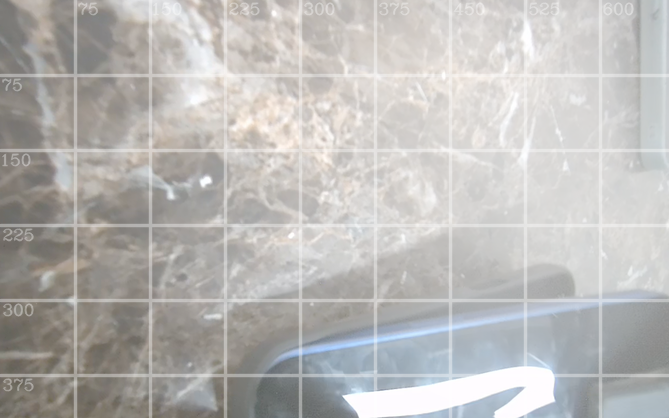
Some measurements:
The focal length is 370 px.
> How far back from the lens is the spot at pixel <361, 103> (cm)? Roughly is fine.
12 centimetres
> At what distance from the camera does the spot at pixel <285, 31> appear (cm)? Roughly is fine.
11 centimetres
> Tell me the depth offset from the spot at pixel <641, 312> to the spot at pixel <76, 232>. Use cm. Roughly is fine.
-6 centimetres
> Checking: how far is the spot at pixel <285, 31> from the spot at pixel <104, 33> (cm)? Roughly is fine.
5 centimetres
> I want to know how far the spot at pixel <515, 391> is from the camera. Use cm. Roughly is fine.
11 centimetres
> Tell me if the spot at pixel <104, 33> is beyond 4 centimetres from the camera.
yep
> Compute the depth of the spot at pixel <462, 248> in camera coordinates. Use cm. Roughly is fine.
15 centimetres
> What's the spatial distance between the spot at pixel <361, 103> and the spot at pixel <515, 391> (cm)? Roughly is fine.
10 centimetres
